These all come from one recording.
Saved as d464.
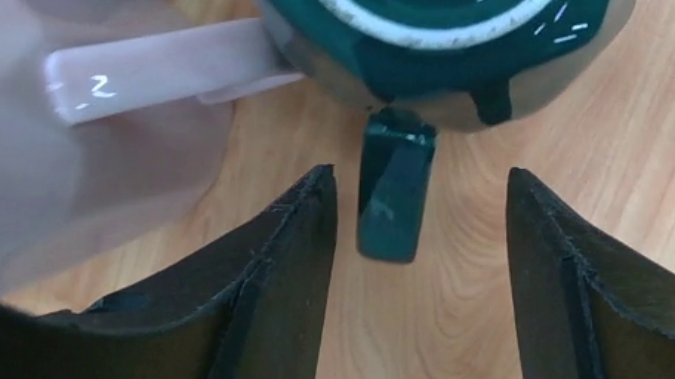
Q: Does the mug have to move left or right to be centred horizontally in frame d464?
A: right
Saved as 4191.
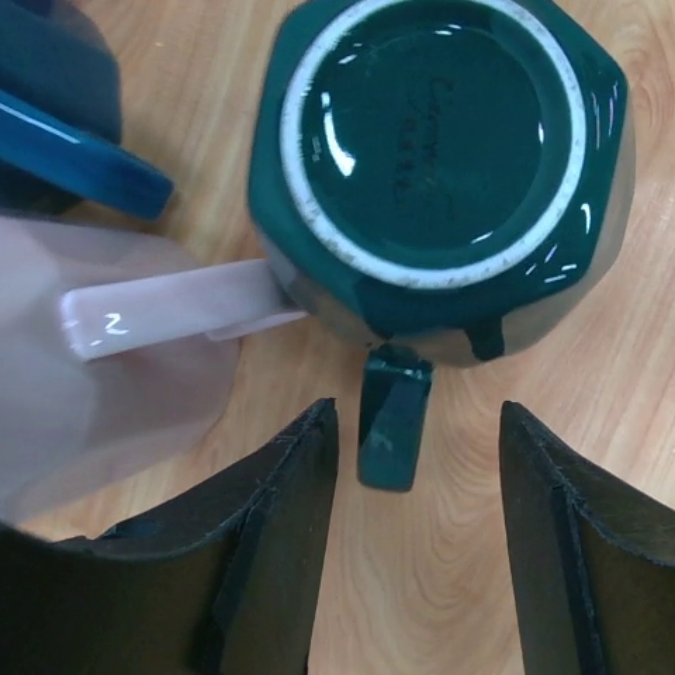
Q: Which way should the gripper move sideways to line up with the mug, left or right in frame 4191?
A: left
